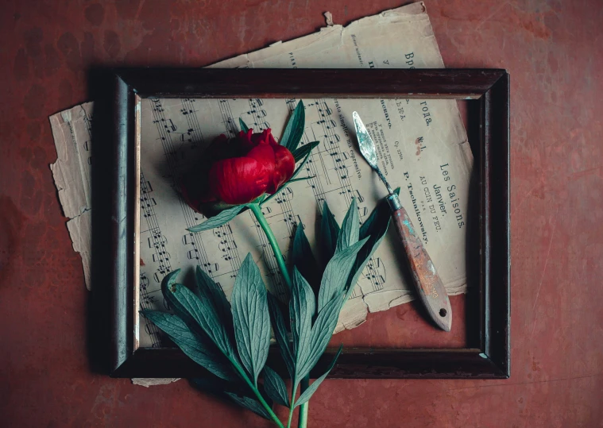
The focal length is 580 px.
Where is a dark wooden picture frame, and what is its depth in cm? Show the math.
Pixel: (297, 87)
Edge pixels: (110, 189), (507, 230)
Apparent size = √((507 - 110)² + (230 - 189)²) = 399 px
Actual size ≈ 32.4 cm
Distance from the camera = focal length × actual size / apparent size = 580 × 32.4 / 399 = 47.1 cm
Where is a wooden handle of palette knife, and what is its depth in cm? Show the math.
Pixel: (423, 272)
Edge pixels: (398, 209), (449, 329)
Apparent size = √((449 - 398)² + (329 - 209)²) = 130 px
Actual size ≈ 10.7 cm
Distance from the camera = focal length × actual size / apparent size = 580 × 10.7 / 130 = 47.7 cm
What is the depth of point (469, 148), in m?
0.479
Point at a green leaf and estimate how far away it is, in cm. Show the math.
Pixel: (251, 318)
Edge pixels: (248, 254), (256, 383)
Apparent size = √((256 - 248)² + (383 - 254)²) = 129 px
Actual size ≈ 9.8 cm
Distance from the camera = focal length × actual size / apparent size = 580 × 9.8 / 129 = 44.1 cm
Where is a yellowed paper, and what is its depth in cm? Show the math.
Pixel: (75, 175)
Edge pixels: (71, 109), (88, 288)
Apparent size = √((88 - 71)² + (288 - 109)²) = 180 px
Actual size ≈ 15.0 cm
Distance from the camera = focal length × actual size / apparent size = 580 × 15.0 / 180 = 48.3 cm
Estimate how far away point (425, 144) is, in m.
0.481
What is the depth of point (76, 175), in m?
0.481
